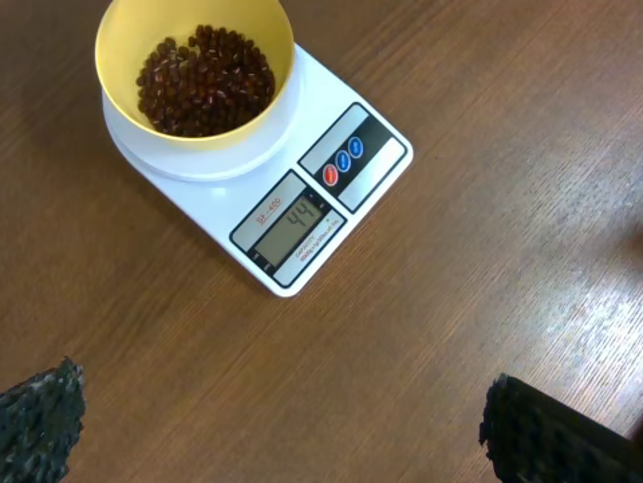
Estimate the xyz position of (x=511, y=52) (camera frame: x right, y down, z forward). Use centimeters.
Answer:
(16.1, -16.1, 38.1)

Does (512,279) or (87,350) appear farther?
(512,279)

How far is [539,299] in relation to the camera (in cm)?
33.9

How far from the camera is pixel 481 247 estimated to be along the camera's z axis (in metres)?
0.342

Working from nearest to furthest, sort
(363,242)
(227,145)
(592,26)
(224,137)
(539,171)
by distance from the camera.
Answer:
(224,137) < (227,145) < (363,242) < (539,171) < (592,26)

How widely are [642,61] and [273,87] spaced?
0.329 meters

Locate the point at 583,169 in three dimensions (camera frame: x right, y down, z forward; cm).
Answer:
(21.2, -5.8, 36.6)

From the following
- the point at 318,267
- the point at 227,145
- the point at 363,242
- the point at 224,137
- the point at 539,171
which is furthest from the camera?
the point at 539,171

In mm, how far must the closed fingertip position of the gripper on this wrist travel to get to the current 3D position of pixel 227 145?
212

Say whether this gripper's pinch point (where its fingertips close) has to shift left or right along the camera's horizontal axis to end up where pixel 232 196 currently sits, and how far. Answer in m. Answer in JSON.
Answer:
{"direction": "left", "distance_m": 0.055}

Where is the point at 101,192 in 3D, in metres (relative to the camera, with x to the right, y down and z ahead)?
(-0.166, -0.037, 0.316)

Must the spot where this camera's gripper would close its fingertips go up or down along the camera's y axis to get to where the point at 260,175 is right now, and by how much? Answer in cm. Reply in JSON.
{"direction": "up", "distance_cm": 8.1}

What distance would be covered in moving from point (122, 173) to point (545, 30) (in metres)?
0.376

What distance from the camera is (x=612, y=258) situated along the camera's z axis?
0.353m

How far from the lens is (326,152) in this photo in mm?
321

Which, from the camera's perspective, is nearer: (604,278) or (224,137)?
(224,137)

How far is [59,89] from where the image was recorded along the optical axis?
1.079 ft

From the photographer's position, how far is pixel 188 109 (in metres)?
0.286

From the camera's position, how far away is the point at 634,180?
0.369 meters

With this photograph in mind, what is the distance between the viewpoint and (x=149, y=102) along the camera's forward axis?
11.30 inches

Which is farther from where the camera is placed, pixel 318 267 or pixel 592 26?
pixel 592 26

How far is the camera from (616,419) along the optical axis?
1.077ft

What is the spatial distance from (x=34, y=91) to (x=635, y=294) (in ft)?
1.624

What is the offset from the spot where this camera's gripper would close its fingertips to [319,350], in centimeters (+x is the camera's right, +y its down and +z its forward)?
(0.6, 4.4, 21.7)

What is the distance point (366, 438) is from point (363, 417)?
13mm

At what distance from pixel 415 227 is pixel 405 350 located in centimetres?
9.3

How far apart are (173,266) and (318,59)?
204 millimetres
